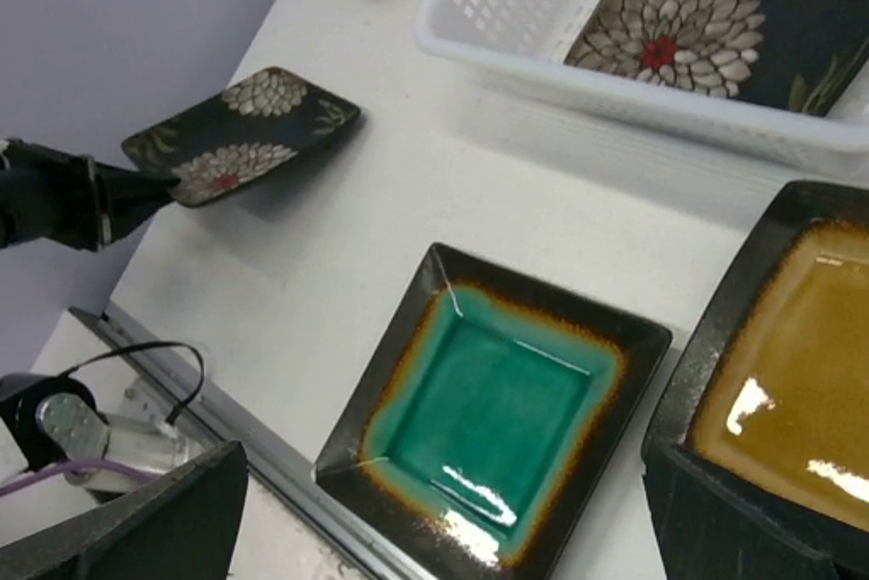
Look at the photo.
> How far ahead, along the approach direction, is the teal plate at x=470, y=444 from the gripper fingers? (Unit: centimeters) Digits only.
18.2
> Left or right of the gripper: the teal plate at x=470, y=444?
right
